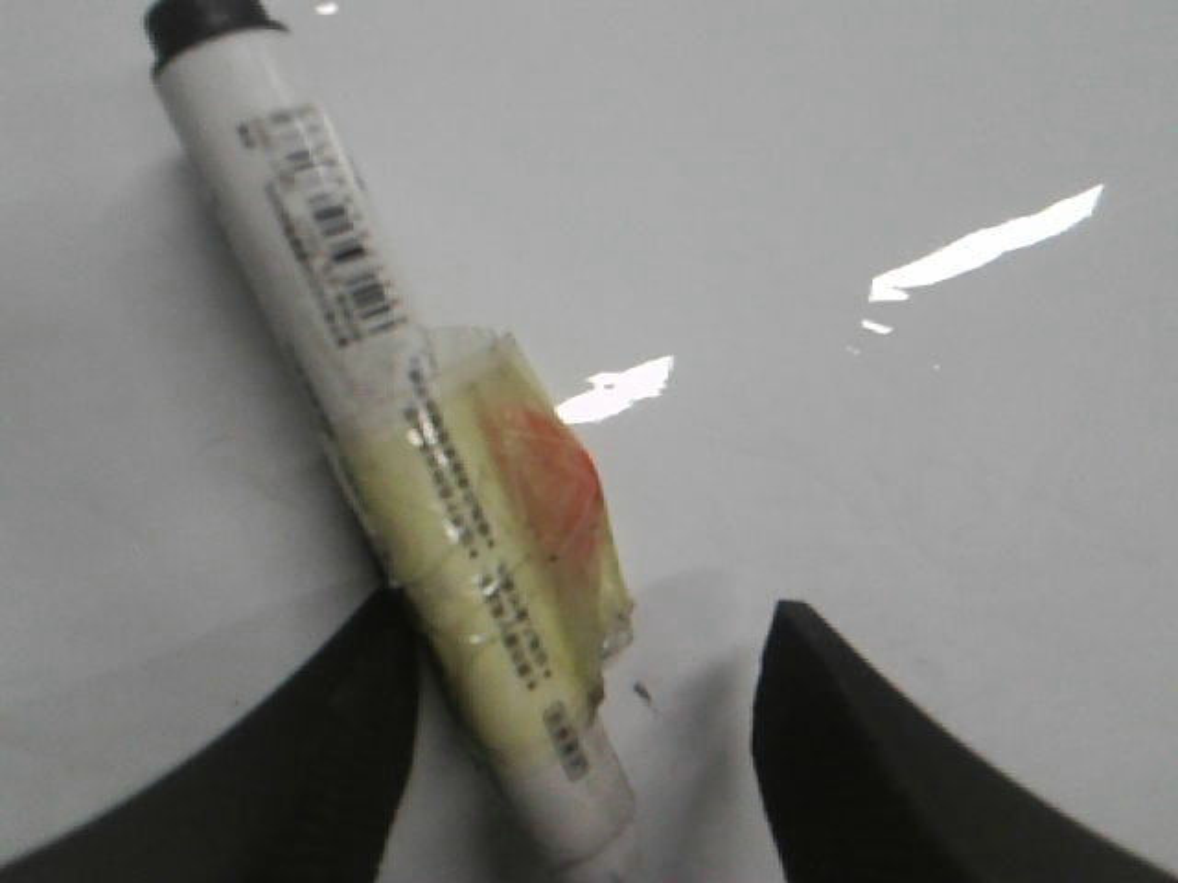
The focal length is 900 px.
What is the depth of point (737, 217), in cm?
13.3
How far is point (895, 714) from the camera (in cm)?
8.7
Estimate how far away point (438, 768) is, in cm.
12.3
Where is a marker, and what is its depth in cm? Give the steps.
Position in the image: (472, 488)
Edges: (335, 472), (528, 373)
Size in the image = √((528 - 335)² + (472 - 373)²) = 217 px
Physical size ≈ 2.6 cm
Distance from the camera = focal length · physical size / size in the image = 900 · 2.6 / 217 = 10.8 cm
